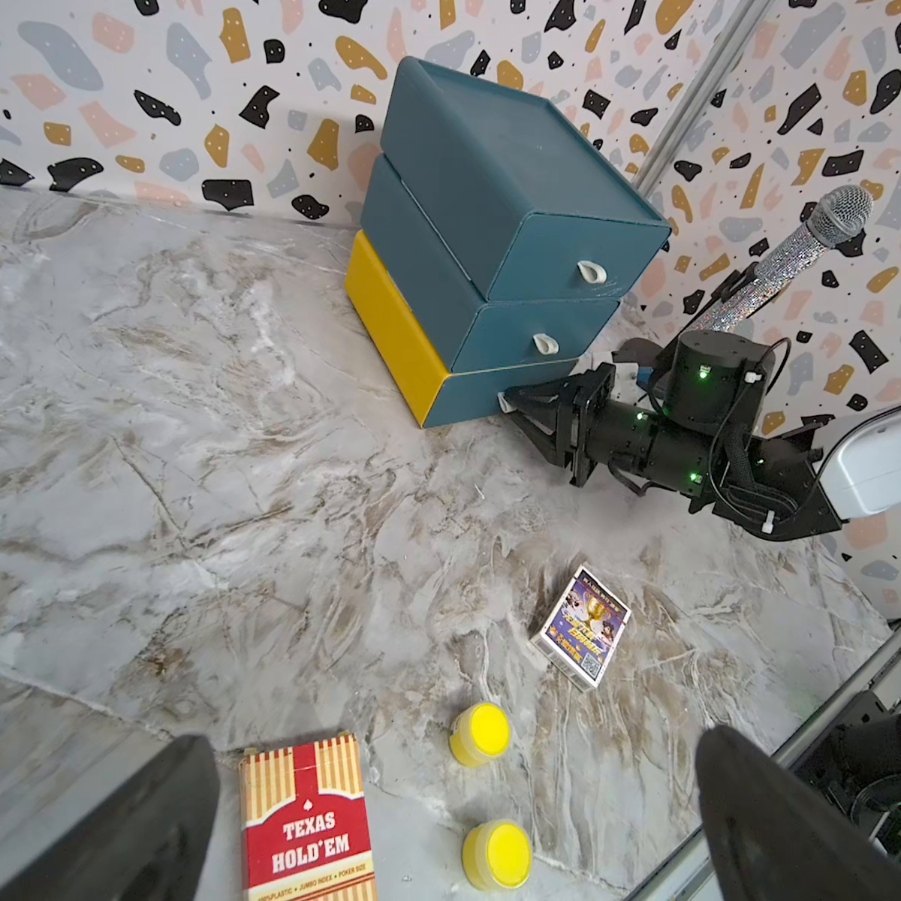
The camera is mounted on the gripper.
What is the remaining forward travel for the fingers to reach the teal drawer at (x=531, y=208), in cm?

~31.3 centimeters

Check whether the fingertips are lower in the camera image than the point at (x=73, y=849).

no

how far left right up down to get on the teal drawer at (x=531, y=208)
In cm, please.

right: 5.1 centimeters, up: 8.1 centimeters

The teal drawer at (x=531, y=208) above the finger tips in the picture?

yes

